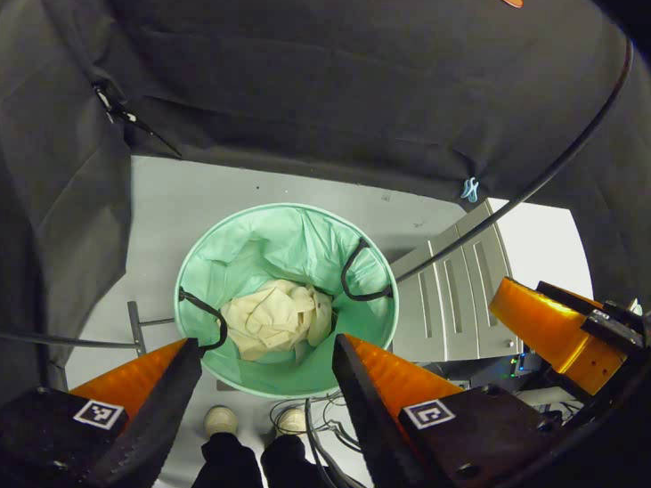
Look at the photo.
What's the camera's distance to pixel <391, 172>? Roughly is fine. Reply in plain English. About 1.12m from the camera.
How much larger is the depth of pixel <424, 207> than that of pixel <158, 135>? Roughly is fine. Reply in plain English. I'd say 0.47m.
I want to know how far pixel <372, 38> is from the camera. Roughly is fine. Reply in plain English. I'd say 0.53m.
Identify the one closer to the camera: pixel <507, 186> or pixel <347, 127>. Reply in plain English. It's pixel <347, 127>.
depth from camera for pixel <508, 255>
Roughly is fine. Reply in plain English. Roughly 0.50m.
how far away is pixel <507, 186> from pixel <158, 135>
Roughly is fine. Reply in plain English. It comes to 1.57m.
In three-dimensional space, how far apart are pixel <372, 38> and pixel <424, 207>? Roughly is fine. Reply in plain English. Around 0.94m.
